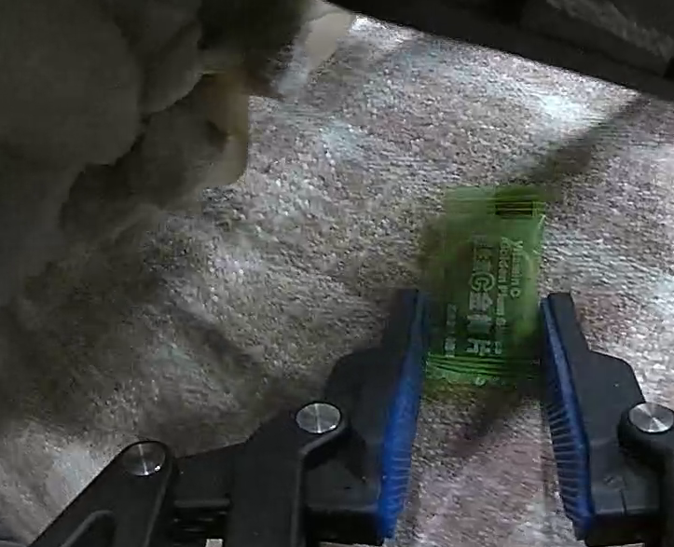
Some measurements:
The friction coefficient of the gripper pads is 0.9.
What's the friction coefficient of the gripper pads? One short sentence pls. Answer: The gripper pads have a friction coefficient of 0.9.
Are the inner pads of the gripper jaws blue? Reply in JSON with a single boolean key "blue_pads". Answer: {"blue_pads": true}
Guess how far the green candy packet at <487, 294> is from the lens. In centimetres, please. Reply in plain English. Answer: The camera is 12.0 centimeters from the green candy packet at <487, 294>.
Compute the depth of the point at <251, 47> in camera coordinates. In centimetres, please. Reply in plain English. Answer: The camera is 10.1 centimeters from the point at <251, 47>.
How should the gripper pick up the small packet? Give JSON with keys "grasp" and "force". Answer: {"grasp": "close both jaws evenly on the long sides of the packet, then lift straight up", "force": "light, to avoid crushing the contents or tearing the wrapper"}
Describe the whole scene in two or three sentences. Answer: A black gripper with ribbed blue pads has its jaws on either side of a small green packet with pale printing, which lies on a mottled, textured fabric surface. A greyish soft-looking shape sits in shadow at the upper left, and a dark bar crosses the top right corner.
